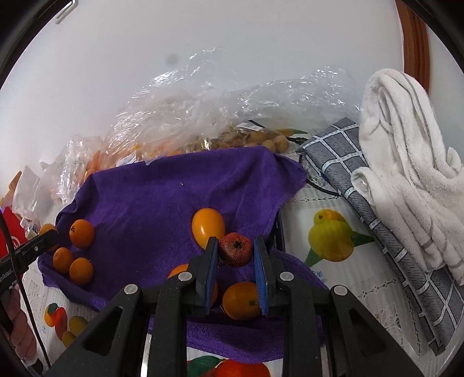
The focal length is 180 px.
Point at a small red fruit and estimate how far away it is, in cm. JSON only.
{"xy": [235, 248], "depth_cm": 11.0}
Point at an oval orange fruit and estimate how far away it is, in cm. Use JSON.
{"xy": [208, 224], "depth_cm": 15.4}
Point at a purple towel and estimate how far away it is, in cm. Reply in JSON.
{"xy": [141, 208], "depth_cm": 21.9}
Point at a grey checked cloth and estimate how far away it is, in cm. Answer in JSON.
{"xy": [334, 152], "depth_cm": 19.1}
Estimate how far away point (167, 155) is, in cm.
24.5
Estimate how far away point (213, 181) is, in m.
0.225
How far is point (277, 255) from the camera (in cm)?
12.1
